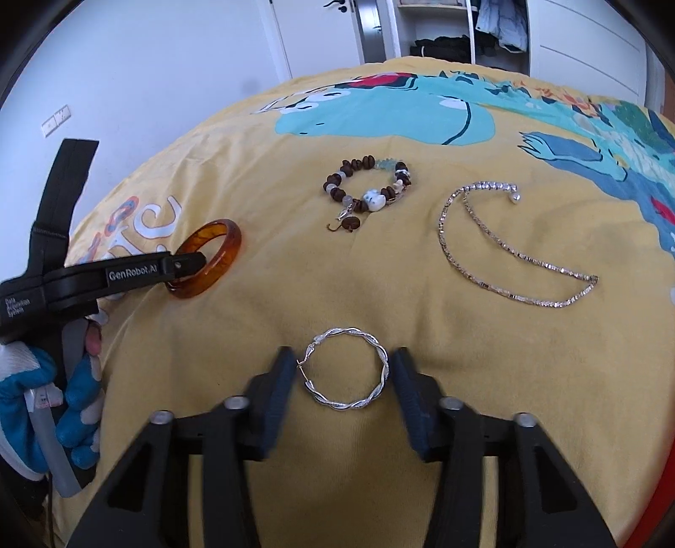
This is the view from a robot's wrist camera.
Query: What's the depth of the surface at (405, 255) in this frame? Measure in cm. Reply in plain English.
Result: Looking through the camera, the surface at (405, 255) is about 13.7cm away.
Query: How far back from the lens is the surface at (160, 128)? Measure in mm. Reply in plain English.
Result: In camera coordinates, the surface at (160, 128) has a depth of 1047mm.
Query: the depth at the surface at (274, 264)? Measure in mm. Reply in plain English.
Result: Seen from the camera, the surface at (274, 264) lies at a depth of 151mm.
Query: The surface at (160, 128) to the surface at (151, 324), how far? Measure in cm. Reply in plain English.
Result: The distance of the surface at (160, 128) from the surface at (151, 324) is about 164.2cm.
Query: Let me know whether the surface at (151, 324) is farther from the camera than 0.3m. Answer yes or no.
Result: No
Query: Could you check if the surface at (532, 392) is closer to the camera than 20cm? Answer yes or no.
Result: Yes
